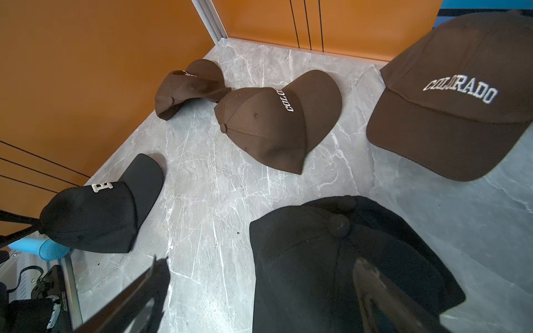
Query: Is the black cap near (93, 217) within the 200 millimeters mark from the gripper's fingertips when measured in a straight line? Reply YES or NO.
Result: NO
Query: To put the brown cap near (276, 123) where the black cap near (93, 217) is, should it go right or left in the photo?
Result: Left
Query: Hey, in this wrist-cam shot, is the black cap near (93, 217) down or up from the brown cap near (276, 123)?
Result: Down
